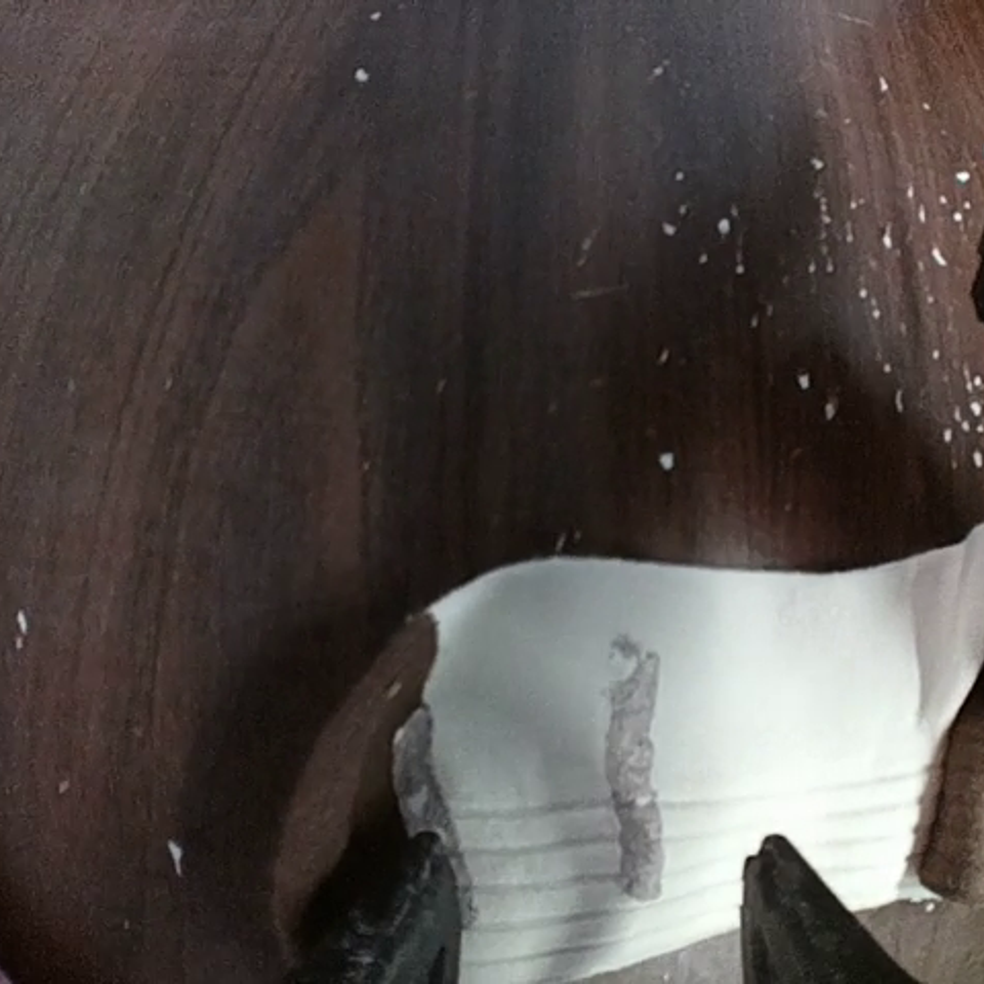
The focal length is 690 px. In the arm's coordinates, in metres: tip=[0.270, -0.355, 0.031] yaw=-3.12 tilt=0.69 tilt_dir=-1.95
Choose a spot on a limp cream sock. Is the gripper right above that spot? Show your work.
Limp cream sock: at (624, 722)
Where the gripper would land: (568, 839)
Gap right in the picture: about 0.010 m
Gap up in the picture: about 0.021 m
Picture right, in the arm's axes = (cos(yaw), sin(yaw)) = (cos(-3.12), sin(-3.12)) = (-1.000, -0.022)
Picture up, in the arm's axes = (-sin(yaw), cos(yaw)) = (0.022, -1.000)
Move = gap right * picture right + gap up * picture up = 0.010 * (-1.000, -0.022) + 0.021 * (0.022, -1.000) = (-0.010, -0.021) m
Target = tip + move = (0.270, -0.355) + (-0.010, -0.021) = (0.260, -0.376) m
Length of the move = sqrt((-0.010)^2 + (-0.021)^2) = 0.023 m
Lined up (within 0.02 m)? 0.023 >= 0.02, so no
